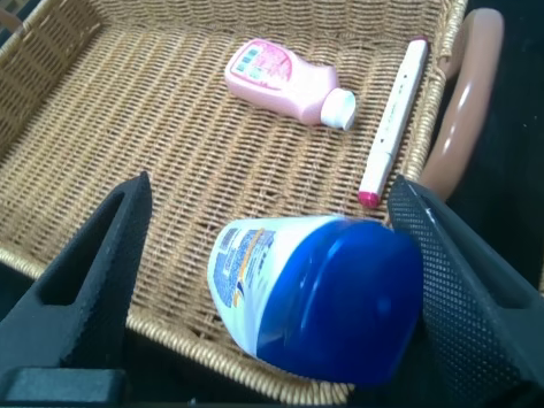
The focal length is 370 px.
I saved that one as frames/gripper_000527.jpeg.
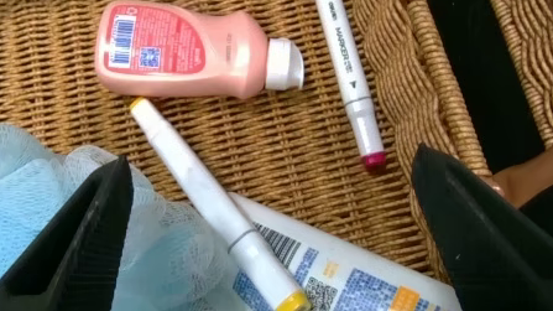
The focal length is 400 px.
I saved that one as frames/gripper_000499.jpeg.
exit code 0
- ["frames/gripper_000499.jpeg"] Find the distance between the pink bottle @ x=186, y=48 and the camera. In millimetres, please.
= 217
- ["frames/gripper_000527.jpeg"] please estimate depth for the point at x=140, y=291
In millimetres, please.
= 269
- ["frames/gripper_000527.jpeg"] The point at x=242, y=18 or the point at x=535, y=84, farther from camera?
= point at x=242, y=18
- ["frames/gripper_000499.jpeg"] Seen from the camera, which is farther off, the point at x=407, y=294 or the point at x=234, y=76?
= point at x=234, y=76
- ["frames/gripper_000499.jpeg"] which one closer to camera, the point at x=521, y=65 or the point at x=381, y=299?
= point at x=381, y=299
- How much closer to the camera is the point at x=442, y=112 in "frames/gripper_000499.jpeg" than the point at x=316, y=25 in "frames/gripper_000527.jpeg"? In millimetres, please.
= 145
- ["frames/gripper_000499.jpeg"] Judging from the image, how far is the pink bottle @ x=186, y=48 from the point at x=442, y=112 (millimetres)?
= 132
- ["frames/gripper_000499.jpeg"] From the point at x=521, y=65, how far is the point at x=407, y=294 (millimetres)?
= 178
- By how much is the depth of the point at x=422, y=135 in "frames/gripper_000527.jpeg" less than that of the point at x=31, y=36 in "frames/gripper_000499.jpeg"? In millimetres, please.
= 41
